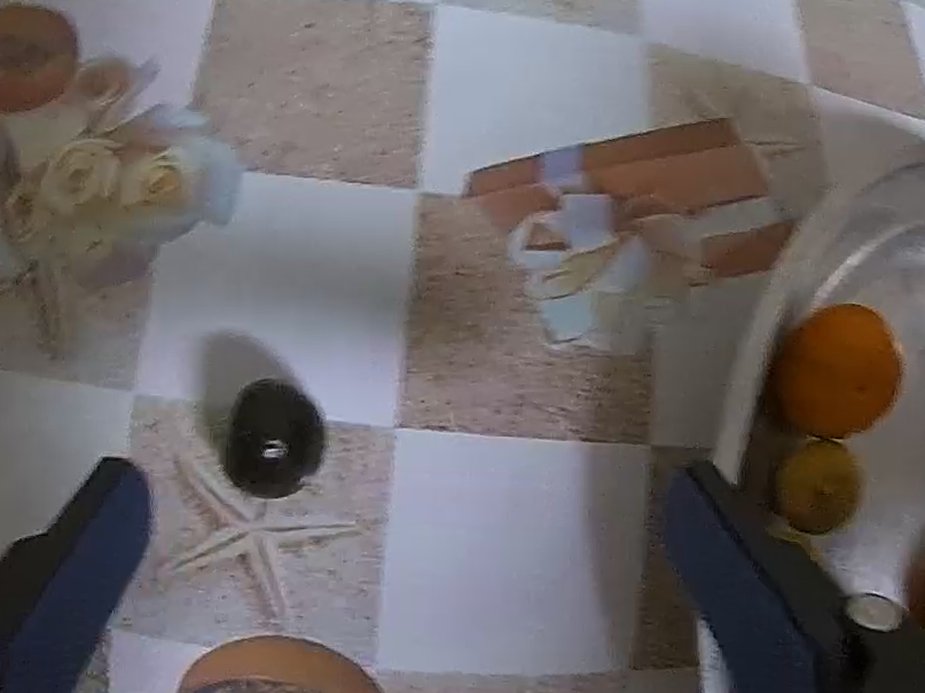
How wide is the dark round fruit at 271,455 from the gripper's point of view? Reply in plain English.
From the image, the width of the dark round fruit at 271,455 is estimated at 21 mm.
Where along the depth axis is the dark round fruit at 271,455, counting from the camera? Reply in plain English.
The camera depth at the dark round fruit at 271,455 is 146 mm.
